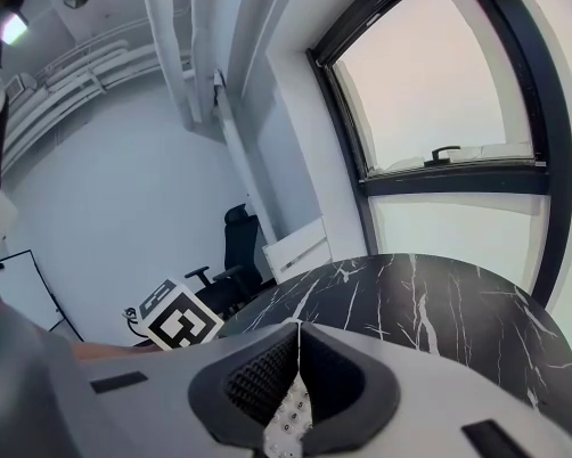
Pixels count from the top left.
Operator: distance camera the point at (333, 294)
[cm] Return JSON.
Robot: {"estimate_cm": 45.0}
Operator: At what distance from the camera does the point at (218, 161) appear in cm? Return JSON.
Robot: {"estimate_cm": 173.4}
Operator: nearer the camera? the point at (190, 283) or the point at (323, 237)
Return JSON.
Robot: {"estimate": "point at (323, 237)"}
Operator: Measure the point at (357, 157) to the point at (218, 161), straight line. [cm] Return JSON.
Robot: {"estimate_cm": 142.7}
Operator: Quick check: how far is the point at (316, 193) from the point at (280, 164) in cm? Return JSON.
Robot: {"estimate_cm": 42.3}
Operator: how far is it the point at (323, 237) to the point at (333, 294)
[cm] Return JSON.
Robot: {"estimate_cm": 42.1}
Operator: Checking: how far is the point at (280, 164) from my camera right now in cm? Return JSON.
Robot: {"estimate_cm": 116.2}
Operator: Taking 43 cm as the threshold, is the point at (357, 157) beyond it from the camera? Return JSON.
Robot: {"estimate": true}
